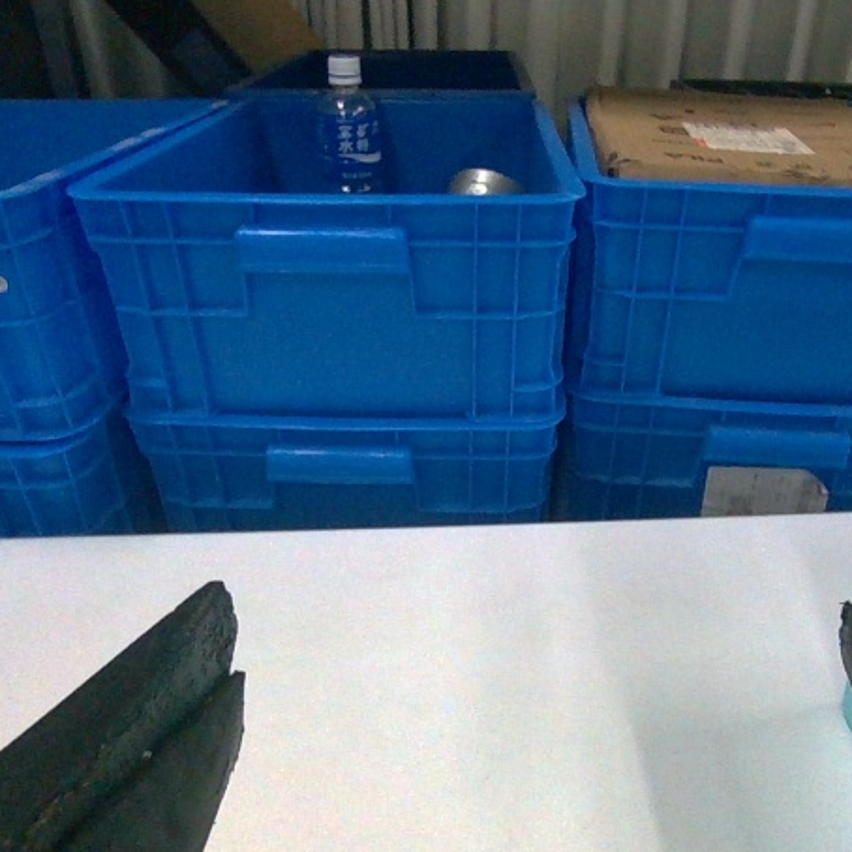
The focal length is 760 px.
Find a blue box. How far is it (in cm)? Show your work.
Pixel: (282, 297)
Edges: (100, 257), (565, 257)
Size in pixels = 565 - 100 = 465 px
Real size ≈ 28.7 cm
Depth = focal length · real size / size in pixels = 760 · 28.7 / 465 = 46.9 cm
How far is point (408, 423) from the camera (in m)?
0.531
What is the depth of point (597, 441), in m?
0.584
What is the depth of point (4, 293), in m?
0.446
